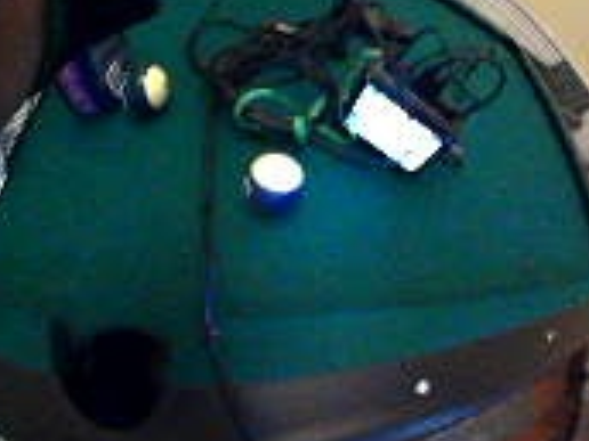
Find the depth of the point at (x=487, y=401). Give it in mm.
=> Measured from the camera, the point at (x=487, y=401) is 223 millimetres away.
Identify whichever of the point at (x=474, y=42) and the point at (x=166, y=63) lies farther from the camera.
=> From the camera's viewpoint, the farther of the point at (x=474, y=42) and the point at (x=166, y=63) is the point at (x=474, y=42).
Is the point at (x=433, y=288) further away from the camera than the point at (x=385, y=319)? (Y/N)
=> Y
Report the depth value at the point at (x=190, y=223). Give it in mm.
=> The point at (x=190, y=223) lies at roughly 263 millimetres from the camera.
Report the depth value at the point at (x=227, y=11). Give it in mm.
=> From where the picture was taken, the point at (x=227, y=11) is about 409 millimetres away.
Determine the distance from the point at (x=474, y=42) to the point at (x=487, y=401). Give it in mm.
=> The point at (x=474, y=42) and the point at (x=487, y=401) are 1036 millimetres apart.
